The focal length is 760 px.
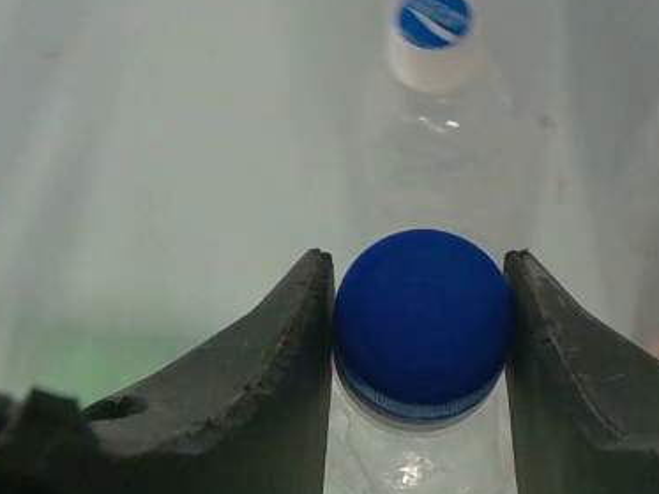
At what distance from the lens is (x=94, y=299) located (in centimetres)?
44.5

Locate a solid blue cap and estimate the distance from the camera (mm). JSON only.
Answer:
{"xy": [424, 329], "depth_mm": 122}

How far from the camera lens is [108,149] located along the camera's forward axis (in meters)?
0.481

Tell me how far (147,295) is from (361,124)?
0.160m

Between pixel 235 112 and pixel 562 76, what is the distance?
0.208 metres

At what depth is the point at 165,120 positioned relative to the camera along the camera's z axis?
19.06 inches

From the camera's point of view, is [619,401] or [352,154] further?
[352,154]

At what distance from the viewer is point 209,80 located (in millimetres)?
492

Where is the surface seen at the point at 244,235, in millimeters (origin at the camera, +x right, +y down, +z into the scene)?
(-47, -8, 449)

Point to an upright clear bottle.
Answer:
[421, 452]

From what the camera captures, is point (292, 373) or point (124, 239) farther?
point (124, 239)

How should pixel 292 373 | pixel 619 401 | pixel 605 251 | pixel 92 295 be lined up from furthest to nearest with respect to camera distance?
pixel 92 295 > pixel 605 251 > pixel 292 373 > pixel 619 401

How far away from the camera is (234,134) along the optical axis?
47.5 cm

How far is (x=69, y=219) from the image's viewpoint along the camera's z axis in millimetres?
466

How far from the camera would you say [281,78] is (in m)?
0.487

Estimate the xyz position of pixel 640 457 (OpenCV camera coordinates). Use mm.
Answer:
(21, 14, 50)

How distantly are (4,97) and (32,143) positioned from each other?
0.043 meters

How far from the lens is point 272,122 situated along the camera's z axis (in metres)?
0.476

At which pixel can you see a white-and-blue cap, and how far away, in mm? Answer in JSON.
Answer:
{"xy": [431, 36], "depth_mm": 231}

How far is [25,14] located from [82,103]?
0.090m
